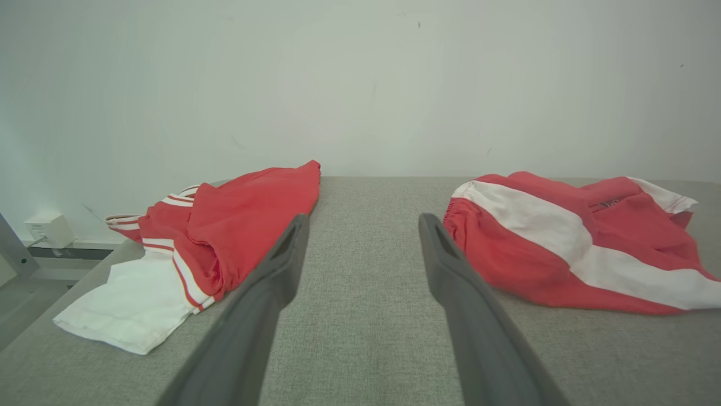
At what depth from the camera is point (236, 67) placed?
548mm

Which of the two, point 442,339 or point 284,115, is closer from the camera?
point 442,339

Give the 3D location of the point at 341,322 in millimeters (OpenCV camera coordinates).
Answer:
(-17, 86, 217)

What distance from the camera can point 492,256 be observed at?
0.23m

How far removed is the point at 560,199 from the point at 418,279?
0.461 ft

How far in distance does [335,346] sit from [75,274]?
844 millimetres

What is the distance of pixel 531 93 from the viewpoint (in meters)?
0.56

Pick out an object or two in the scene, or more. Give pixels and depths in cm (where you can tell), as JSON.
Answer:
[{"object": "red-and-white cloth", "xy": [237, 220], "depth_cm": 28.8}, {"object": "small white box", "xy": [47, 229]}, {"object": "garment", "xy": [564, 242], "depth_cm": 21.9}]

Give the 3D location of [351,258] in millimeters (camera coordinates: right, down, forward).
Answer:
(-12, 44, 275)

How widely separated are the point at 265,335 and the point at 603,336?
0.26 metres

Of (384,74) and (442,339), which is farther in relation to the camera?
(384,74)

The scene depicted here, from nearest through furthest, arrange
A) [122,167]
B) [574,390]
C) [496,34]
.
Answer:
[574,390]
[496,34]
[122,167]

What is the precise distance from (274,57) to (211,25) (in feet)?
0.44

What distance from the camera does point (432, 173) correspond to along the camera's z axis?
0.65 meters

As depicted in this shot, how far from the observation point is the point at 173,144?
62.0 cm

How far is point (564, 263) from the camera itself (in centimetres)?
21.7

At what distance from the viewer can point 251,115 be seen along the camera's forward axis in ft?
1.94

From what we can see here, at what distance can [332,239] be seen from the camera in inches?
11.84
